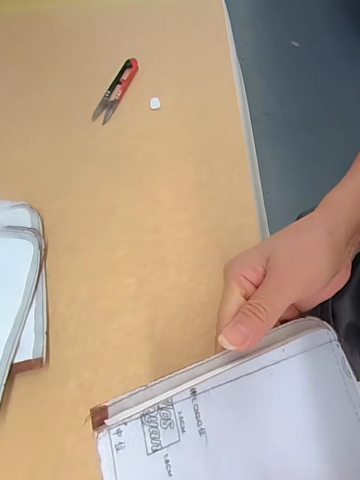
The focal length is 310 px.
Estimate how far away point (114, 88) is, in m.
0.403
